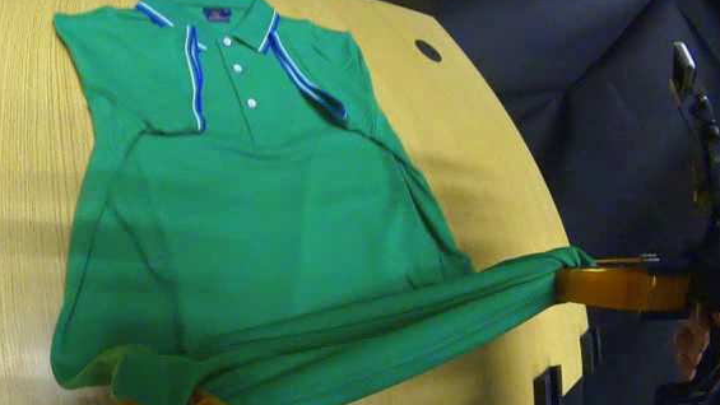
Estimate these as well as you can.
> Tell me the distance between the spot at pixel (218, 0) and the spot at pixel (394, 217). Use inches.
13.7 inches
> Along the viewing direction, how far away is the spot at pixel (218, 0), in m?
0.424 metres
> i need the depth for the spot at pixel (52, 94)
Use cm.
26.2 centimetres
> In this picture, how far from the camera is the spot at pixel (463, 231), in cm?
44.3 centimetres
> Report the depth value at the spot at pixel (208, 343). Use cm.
24.1 centimetres
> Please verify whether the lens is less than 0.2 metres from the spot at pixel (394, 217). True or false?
False
